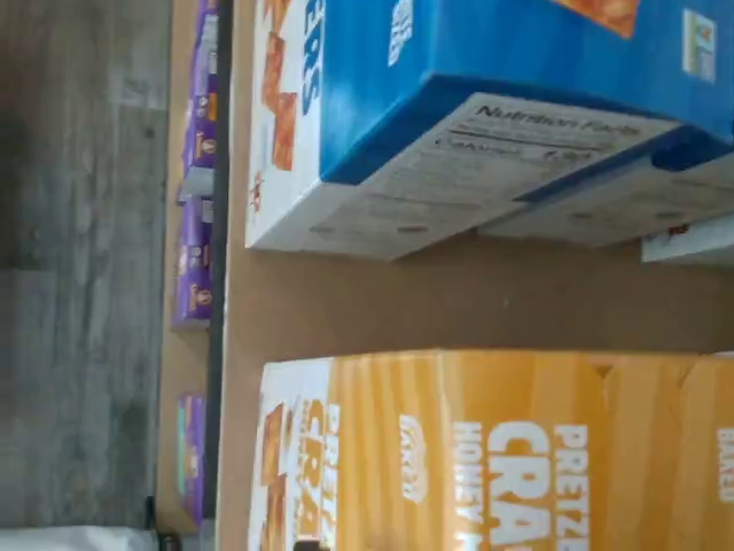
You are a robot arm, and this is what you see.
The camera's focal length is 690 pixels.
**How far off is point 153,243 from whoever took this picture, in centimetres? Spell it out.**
One hundred two centimetres

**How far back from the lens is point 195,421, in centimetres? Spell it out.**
Seventy-eight centimetres

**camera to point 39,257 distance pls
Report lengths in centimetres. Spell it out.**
Ninety-seven centimetres

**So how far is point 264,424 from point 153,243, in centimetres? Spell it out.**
Seventy-nine centimetres

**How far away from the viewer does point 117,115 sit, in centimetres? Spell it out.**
One hundred three centimetres

